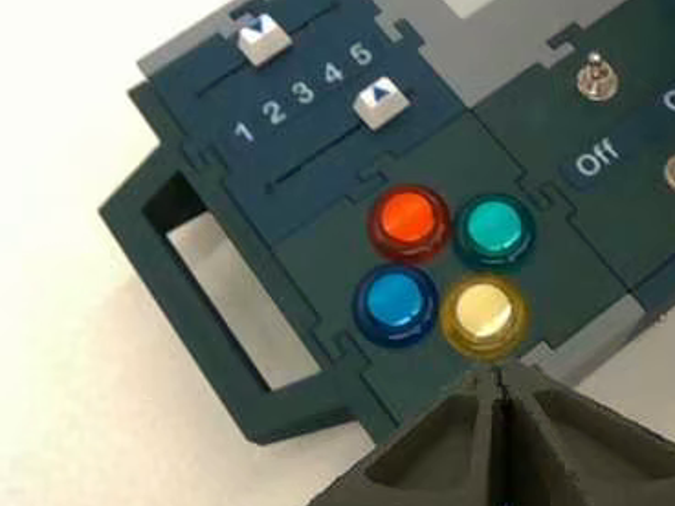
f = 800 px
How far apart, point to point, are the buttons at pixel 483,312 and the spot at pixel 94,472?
Looks like 21.2 centimeters.
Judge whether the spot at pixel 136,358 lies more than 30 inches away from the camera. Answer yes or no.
No.
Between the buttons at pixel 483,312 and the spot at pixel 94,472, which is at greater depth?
It's the spot at pixel 94,472.
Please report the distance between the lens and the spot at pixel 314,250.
Somewhere near 31.3 centimeters.
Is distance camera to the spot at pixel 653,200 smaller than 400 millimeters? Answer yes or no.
Yes.
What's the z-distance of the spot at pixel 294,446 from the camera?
37.8 centimeters.
